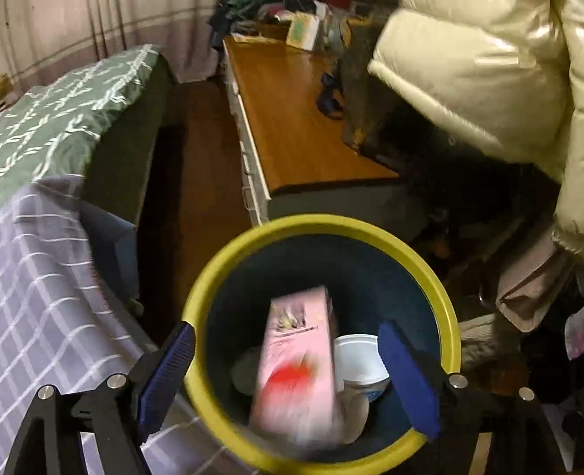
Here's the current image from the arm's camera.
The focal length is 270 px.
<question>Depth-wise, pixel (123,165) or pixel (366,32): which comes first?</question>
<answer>Pixel (366,32).</answer>
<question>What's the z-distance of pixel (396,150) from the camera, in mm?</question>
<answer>510mm.</answer>
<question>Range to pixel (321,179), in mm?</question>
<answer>500mm.</answer>
